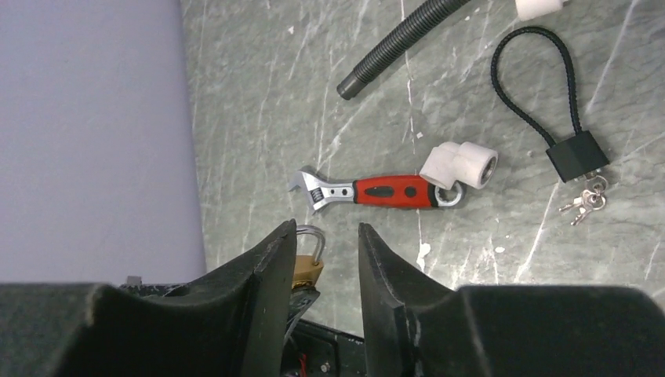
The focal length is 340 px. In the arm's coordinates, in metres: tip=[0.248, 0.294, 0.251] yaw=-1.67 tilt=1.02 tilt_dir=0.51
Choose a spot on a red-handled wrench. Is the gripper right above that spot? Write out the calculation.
Red-handled wrench: at (397, 192)
Going straight down, the gripper lands at: (505, 189)
Error right in the image ≈ -0.107 m
Error up in the image ≈ -0.010 m
Image right, in the arm's axes = (cos(yaw), sin(yaw)) = (cos(-1.67), sin(-1.67)) = (-0.099, -0.995)
Image up, in the arm's axes = (-sin(yaw), cos(yaw)) = (0.995, -0.099)
Move = error right × image right + error up × image up = -0.107 × (-0.099, -0.995) + (-0.010) × (0.995, -0.099) = (0.001, 0.107) m
Goal = tip + move = (0.248, 0.294) + (0.001, 0.107) = (0.249, 0.401) m
Distance to move = √(0.001² + 0.107²) = 0.107 m
Lined up (within 0.02 m)? 0.107 ≥ 0.02, so no
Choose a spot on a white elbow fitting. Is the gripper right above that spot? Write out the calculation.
White elbow fitting: at (463, 162)
Going straight down, the gripper lands at: (505, 189)
Error right in the image ≈ -0.026 m
Error up in the image ≈ 0.025 m
Image right, in the arm's axes = (cos(yaw), sin(yaw)) = (cos(-1.67), sin(-1.67)) = (-0.099, -0.995)
Image up, in the arm's axes = (-sin(yaw), cos(yaw)) = (0.995, -0.099)
Move = error right × image right + error up × image up = -0.026 × (-0.099, -0.995) + 0.025 × (0.995, -0.099) = (0.027, 0.023) m
Goal = tip + move = (0.248, 0.294) + (0.027, 0.023) = (0.275, 0.317) m
Distance to move = √(0.027² + 0.023²) = 0.035 m
Lined up (within 0.02 m)? 0.035 ≥ 0.02, so no
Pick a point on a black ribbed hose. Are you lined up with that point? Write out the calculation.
Black ribbed hose: at (394, 50)
Going straight down, the gripper lands at: (505, 189)
Error right in the image ≈ -0.113 m
Error up in the image ≈ 0.144 m
Image right, in the arm's axes = (cos(yaw), sin(yaw)) = (cos(-1.67), sin(-1.67)) = (-0.099, -0.995)
Image up, in the arm's axes = (-sin(yaw), cos(yaw)) = (0.995, -0.099)
Move = error right × image right + error up × image up = -0.113 × (-0.099, -0.995) + 0.144 × (0.995, -0.099) = (0.154, 0.098) m
Goal = tip + move = (0.248, 0.294) + (0.154, 0.098) = (0.402, 0.392) m
Distance to move = √(0.154² + 0.098²) = 0.183 m
Lined up (within 0.02 m)? 0.183 ≥ 0.02, so no
